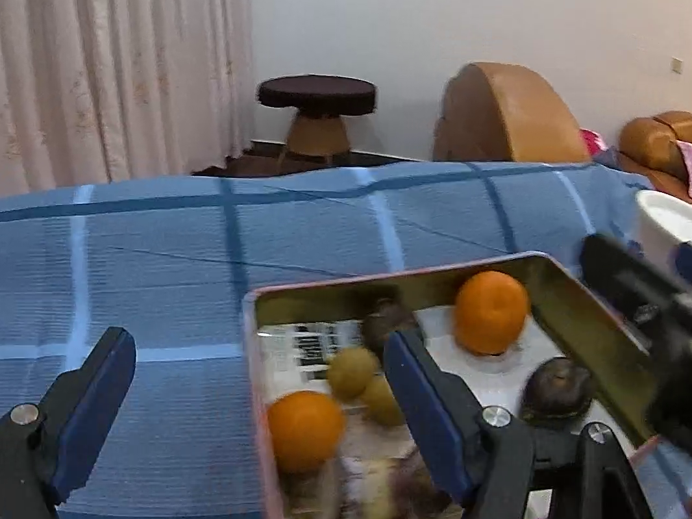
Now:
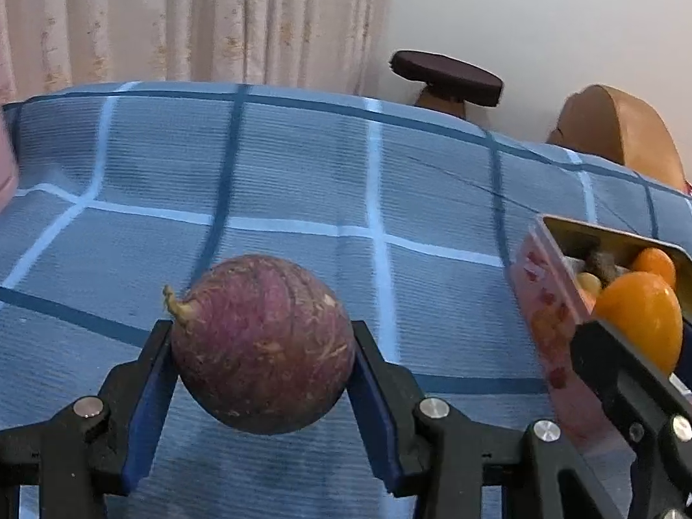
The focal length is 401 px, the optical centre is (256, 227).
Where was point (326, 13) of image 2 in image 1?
[183, 61]
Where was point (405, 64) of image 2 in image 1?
[271, 93]
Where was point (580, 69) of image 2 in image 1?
[451, 52]
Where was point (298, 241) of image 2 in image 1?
[4, 369]
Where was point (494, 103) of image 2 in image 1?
[371, 109]
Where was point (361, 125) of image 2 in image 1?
[65, 224]
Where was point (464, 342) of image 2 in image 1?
[146, 473]
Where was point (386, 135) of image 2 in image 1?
[91, 228]
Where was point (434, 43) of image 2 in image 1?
[303, 62]
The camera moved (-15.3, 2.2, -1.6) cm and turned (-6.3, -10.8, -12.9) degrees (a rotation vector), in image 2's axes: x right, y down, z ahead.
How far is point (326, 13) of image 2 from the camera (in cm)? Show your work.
Match in image 1: (183, 61)
Lens distortion: too large to triangulate
Depth ≈ 171.3 cm
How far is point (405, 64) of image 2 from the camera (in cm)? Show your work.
Match in image 1: (271, 93)
Lens distortion: too large to triangulate
Depth ≈ 174.5 cm
